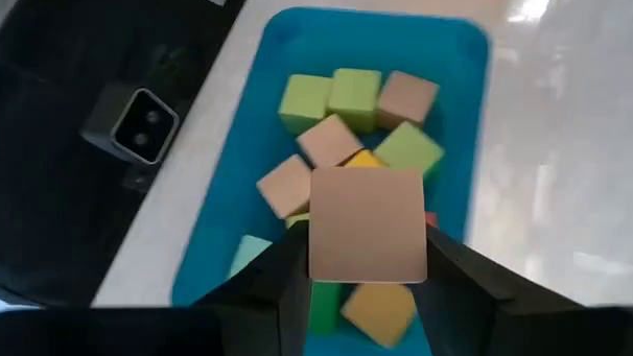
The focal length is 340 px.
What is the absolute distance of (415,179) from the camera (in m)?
0.090

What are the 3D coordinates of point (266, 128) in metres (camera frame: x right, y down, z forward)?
(-0.032, -0.032, 0.225)

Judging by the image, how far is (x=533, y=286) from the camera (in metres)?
0.064

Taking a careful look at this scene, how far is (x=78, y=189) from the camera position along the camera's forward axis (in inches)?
13.23

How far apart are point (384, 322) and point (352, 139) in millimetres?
101

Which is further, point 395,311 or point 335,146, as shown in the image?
point 335,146

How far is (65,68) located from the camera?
0.397m

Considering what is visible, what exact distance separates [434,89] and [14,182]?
1.381 feet

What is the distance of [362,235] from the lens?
0.283ft

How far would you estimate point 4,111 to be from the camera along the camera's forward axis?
386 millimetres

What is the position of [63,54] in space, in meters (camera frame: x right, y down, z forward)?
(-0.299, -0.145, 0.406)

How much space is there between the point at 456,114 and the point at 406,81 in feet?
0.120

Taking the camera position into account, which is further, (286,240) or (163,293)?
(163,293)

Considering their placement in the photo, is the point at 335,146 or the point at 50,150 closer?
the point at 335,146

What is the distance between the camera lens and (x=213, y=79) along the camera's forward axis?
275 mm

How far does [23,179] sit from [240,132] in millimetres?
306

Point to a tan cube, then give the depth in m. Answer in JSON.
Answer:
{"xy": [367, 223], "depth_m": 0.087}

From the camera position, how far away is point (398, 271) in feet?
0.275
